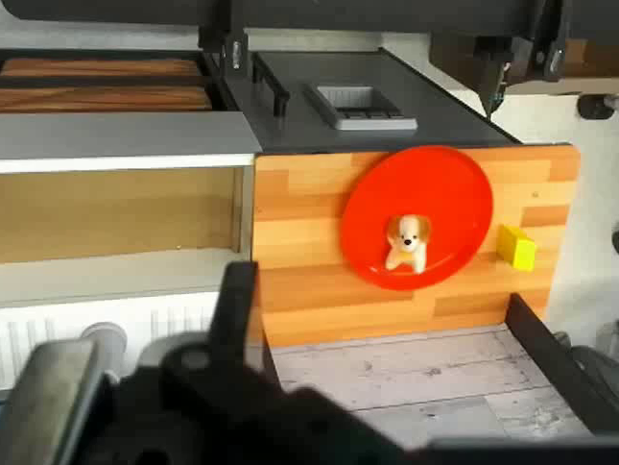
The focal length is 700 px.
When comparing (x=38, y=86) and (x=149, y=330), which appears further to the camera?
(x=38, y=86)

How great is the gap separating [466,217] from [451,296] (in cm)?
11.5

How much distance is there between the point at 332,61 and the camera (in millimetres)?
1150

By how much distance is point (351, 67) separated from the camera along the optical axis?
3.703 feet

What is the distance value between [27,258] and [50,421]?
2.577 feet

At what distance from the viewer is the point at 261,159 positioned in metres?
0.734

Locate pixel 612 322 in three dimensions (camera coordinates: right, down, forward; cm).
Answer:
(72.8, 21.5, 167.3)

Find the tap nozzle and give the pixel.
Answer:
[107,340]

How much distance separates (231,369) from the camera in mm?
112

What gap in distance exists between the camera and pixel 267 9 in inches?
23.18

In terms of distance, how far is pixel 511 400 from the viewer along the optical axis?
768 mm

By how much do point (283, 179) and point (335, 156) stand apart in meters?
0.060

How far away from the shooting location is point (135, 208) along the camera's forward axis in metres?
0.826

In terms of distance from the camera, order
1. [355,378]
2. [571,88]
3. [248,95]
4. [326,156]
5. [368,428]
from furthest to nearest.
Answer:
1. [571,88]
2. [248,95]
3. [355,378]
4. [326,156]
5. [368,428]

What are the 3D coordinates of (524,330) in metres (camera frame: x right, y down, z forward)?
(0.258, 0.118, 0.841)

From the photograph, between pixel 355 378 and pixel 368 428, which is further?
pixel 355 378

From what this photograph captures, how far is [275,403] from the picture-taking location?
9.6cm

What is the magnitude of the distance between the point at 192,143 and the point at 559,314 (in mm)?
1160
